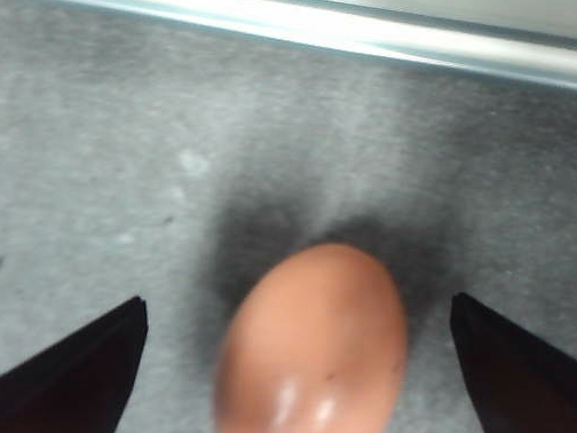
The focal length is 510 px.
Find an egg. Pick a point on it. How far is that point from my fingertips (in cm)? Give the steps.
Where the fingertips would meet: at (302, 311), depth: about 12.3 cm
Egg: at (314, 357), depth: about 11.1 cm
Ahead = object depth - fingertip depth = 11.1 - 12.3 = -1.2 cm
Right of the fingertips: about 0.2 cm
Down from the fingertips: about 0.7 cm
Total distance = sqrt(ahead^2 + right^2 + down^2) = sqrt((-1.2)^2 + 0.2^2 + 0.7^2) = 1.4 cm
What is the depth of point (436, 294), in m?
0.143
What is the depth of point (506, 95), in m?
0.150
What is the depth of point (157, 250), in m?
0.156
